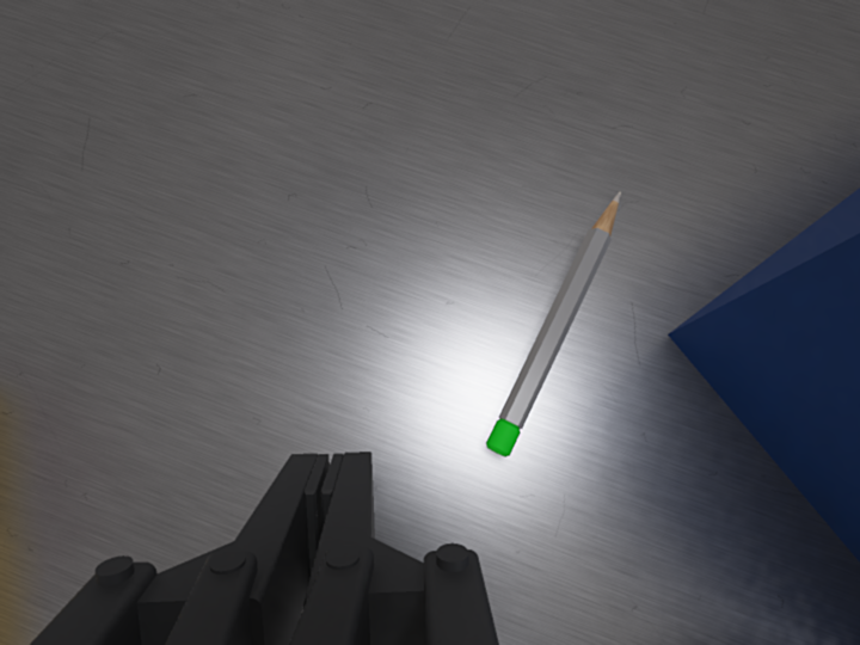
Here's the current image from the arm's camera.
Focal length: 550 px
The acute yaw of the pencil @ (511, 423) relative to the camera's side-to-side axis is 63°.
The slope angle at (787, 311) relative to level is 90°.
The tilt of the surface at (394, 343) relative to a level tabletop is 0°.
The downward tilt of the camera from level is 76°.
